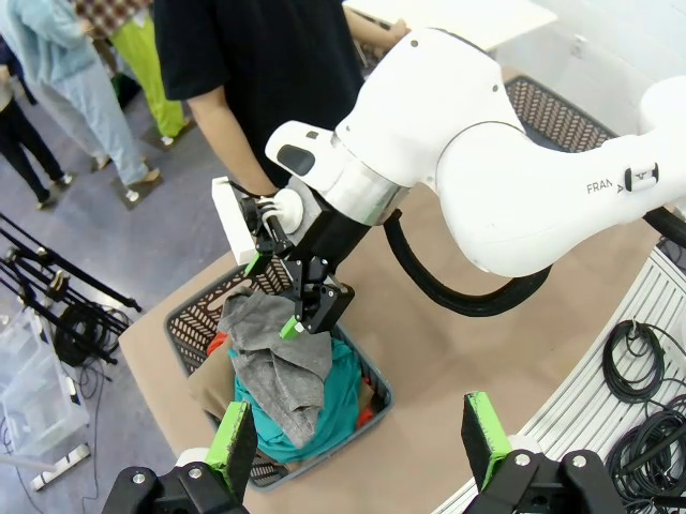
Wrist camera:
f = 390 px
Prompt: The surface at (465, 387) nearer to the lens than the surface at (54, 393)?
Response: yes

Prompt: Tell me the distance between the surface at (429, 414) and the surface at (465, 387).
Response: Straight line: 7.3 centimeters.

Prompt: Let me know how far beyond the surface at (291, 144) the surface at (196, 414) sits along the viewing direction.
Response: It's 27.9 centimeters deeper.

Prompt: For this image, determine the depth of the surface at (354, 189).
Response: Close to 30.8 centimeters.

